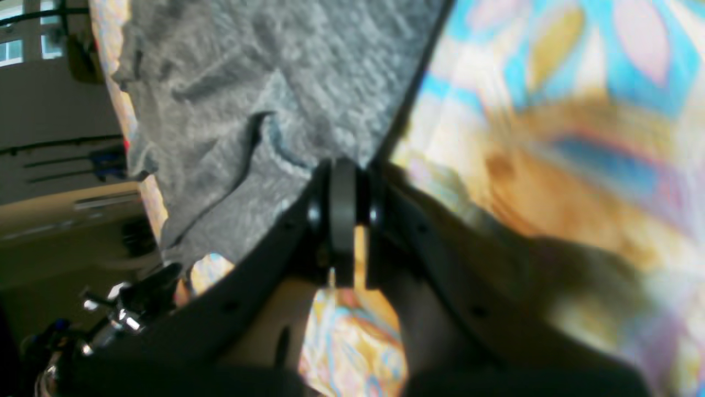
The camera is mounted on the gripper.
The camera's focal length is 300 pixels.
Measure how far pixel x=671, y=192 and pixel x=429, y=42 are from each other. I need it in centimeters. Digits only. 7.3
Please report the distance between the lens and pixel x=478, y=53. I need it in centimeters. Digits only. 8.7
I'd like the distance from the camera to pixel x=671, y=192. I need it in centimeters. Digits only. 6.6
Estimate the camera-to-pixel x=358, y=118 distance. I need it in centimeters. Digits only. 11.2
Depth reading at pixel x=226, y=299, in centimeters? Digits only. 6.1
